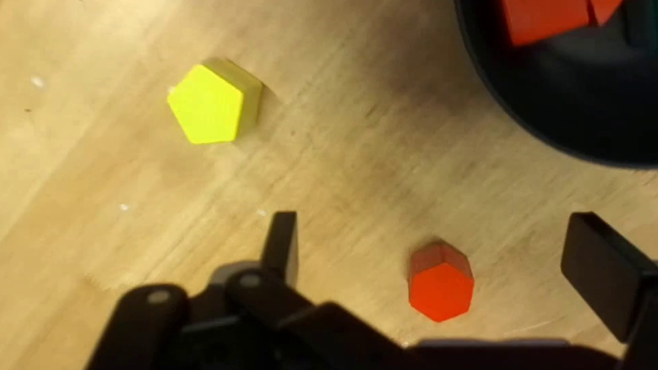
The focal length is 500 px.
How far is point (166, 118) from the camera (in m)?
0.300
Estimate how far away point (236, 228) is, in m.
0.318
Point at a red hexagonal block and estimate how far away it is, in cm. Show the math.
Pixel: (440, 292)
Opposite edges: (438, 238), (442, 321)
Span in pixels = sqrt((442 - 438)**2 + (321 - 238)**2) = 83 px
Actual span ~ 4.9 cm
Distance from the camera = focal length * actual span / span in pixels = 500 * 4.9 / 83 = 29.5 cm
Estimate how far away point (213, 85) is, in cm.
24.8
